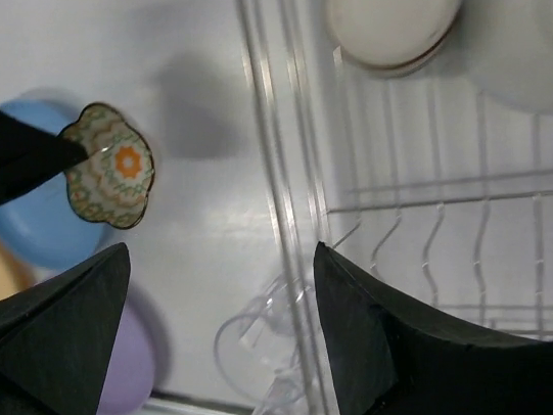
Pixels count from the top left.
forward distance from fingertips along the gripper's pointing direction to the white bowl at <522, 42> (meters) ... 0.120
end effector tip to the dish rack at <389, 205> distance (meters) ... 0.233
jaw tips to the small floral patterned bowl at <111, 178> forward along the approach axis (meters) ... 0.137
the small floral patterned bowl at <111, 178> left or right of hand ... left
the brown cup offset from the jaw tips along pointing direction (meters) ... 0.126
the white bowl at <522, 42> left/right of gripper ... right
